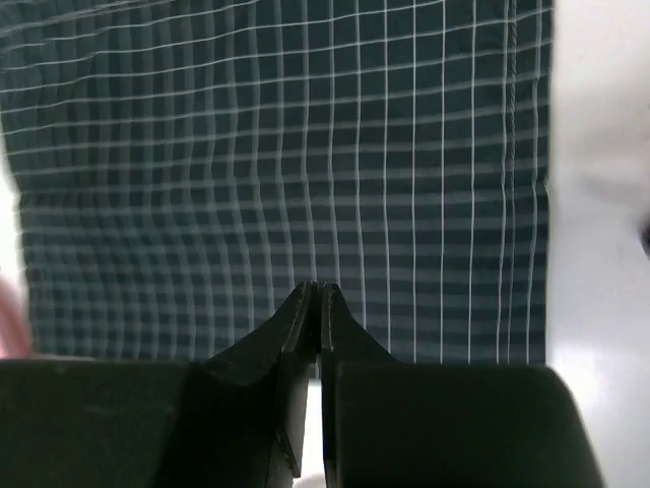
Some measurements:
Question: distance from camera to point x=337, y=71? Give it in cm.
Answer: 24.6 centimetres.

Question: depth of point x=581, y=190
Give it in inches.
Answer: 8.9 inches.

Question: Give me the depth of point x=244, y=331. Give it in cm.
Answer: 29.3 centimetres.

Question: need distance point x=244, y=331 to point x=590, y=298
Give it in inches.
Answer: 9.0 inches.

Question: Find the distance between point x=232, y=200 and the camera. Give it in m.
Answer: 0.279 metres.

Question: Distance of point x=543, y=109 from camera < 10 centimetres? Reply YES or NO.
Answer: NO.

